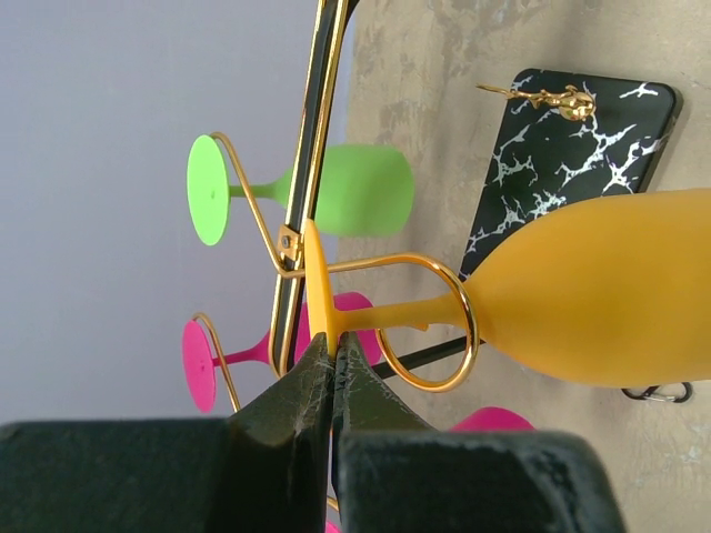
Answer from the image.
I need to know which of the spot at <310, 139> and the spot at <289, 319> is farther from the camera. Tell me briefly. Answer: My answer is the spot at <289, 319>.
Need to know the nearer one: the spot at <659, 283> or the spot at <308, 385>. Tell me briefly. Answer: It's the spot at <308, 385>.
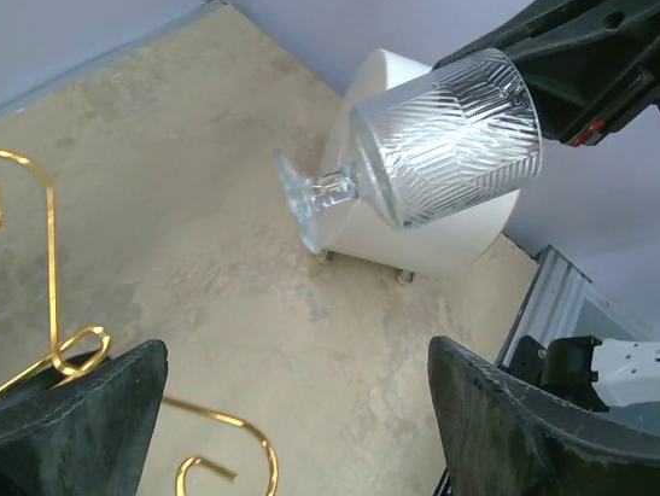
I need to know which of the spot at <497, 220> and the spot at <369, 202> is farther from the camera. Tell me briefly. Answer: My answer is the spot at <497, 220>.
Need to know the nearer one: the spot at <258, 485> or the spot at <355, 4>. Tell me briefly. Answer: It's the spot at <258, 485>.
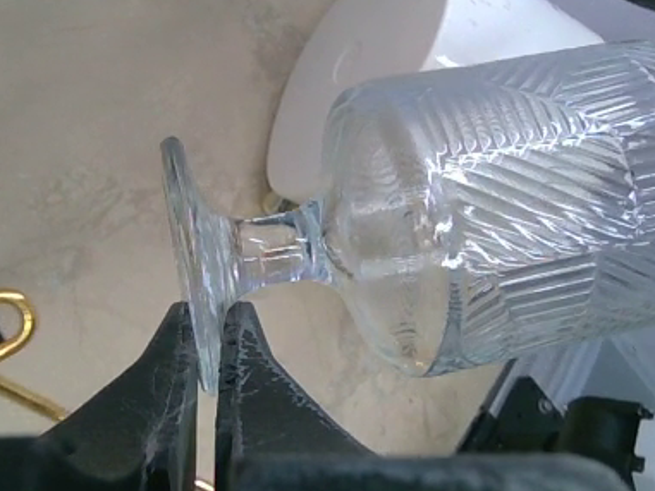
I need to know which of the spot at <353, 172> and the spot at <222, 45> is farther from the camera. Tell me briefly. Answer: My answer is the spot at <222, 45>.
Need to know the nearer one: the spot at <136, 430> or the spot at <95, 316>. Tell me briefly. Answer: It's the spot at <136, 430>.
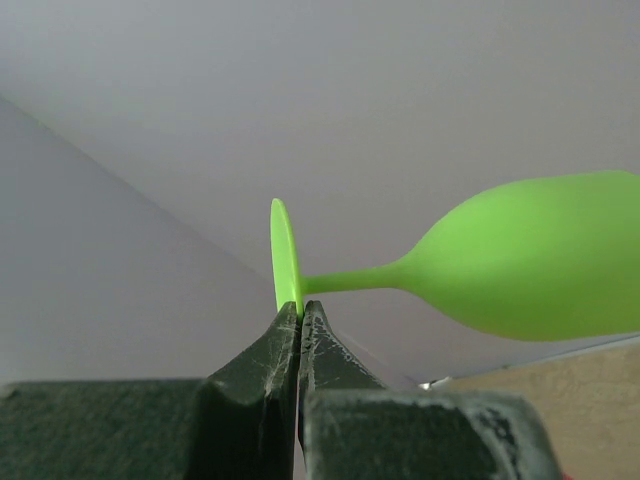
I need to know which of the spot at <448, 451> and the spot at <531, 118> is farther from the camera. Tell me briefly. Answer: My answer is the spot at <531, 118>.
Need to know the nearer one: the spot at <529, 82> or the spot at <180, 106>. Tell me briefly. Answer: It's the spot at <529, 82>.
